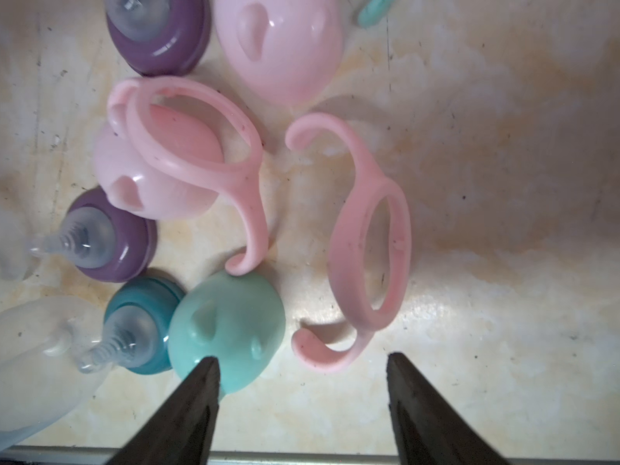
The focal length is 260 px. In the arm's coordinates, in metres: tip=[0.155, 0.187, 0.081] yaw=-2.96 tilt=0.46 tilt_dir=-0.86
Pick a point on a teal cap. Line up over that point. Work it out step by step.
Teal cap: pixel (227, 326)
Where the gripper would land: (331, 304)
Offset right in the image ≈ -0.048 m
Offset up in the image ≈ 0.000 m
Image right, in the arm's axes = (cos(yaw), sin(yaw)) = (cos(-2.96), sin(-2.96)) = (-0.984, -0.181)
Image up, in the arm's axes = (-sin(yaw), cos(yaw)) = (0.181, -0.984)
Move = offset right × image right + offset up × image up = -0.048 × (-0.984, -0.181) + 0.000 × (0.181, -0.984) = (0.047, 0.009) m
New position = tip + move = (0.155, 0.187) + (0.047, 0.009) = (0.202, 0.196) m
Distance to move = √(0.047² + 0.009²) = 0.048 m
Already lined up (within 0.02 m)? 0.048 ≥ 0.02, so no
